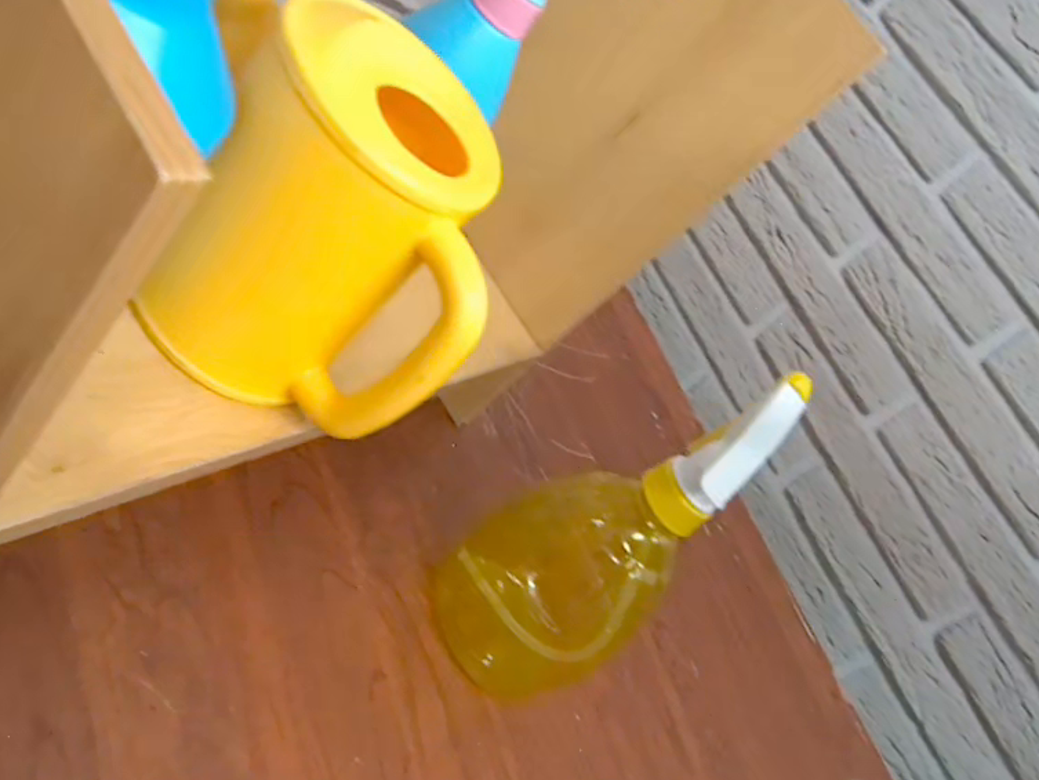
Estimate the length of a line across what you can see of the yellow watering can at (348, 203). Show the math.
True size ≈ 14.0 cm
Edges: (276, 404), (410, 33)
Size in pixels = √((410 − 276)² + (404 − 33)²) = 394 px
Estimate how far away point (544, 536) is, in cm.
44.0
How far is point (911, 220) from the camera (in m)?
0.756
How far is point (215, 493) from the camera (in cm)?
42.1
